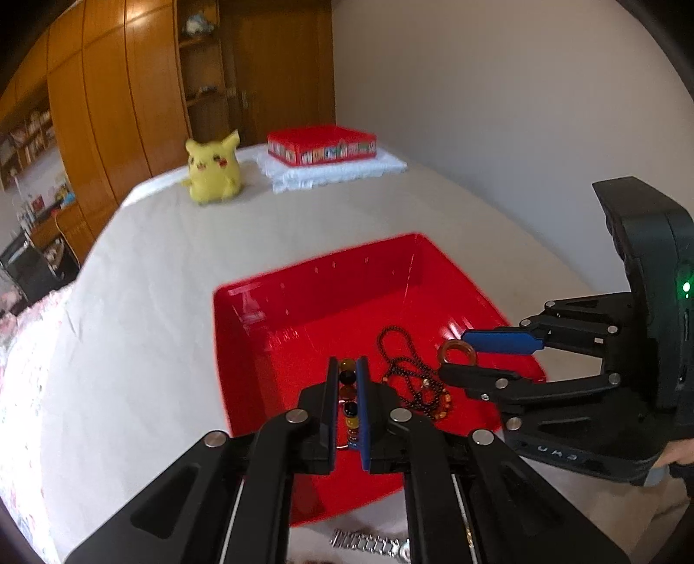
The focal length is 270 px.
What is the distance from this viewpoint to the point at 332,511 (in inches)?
6.63

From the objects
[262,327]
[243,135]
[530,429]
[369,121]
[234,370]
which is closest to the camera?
[530,429]

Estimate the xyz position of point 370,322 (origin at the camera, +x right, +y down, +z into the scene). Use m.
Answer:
(0.026, 0.031, 0.307)

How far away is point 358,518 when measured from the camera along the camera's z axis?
0.163m

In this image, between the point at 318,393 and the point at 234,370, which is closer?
the point at 318,393

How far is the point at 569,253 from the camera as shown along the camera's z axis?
2.488ft

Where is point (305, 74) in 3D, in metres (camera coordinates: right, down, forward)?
(-0.398, -2.079, 1.847)

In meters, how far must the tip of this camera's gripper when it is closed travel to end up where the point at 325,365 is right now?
0.146

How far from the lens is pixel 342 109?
2.095 metres

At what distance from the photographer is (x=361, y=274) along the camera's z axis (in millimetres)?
321

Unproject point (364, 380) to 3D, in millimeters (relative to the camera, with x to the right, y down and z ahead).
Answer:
(6, 33, 100)

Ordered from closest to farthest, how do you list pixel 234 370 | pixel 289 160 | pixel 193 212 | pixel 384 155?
pixel 234 370
pixel 193 212
pixel 289 160
pixel 384 155

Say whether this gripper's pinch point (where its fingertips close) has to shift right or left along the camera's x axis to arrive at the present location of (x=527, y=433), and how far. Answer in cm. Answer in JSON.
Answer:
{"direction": "right", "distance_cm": 7.4}

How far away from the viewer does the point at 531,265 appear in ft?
1.248

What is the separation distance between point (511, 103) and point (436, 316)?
1.059m

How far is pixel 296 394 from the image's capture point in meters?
0.247

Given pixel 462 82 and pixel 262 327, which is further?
pixel 462 82

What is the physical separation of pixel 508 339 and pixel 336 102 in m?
2.791

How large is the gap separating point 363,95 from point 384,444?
7.529ft

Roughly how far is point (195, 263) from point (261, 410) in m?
0.280

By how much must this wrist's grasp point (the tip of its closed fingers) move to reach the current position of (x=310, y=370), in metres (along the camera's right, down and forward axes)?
(-0.038, 0.043, 0.135)

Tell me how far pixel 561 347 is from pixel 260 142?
2725mm

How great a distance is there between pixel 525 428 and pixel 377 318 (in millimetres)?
233

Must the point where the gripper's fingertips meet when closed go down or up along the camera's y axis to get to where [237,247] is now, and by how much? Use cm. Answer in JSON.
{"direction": "up", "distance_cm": 11.4}

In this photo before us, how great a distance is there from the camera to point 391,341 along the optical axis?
288 mm

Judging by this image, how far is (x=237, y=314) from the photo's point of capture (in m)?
0.280

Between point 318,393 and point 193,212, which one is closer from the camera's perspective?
point 318,393
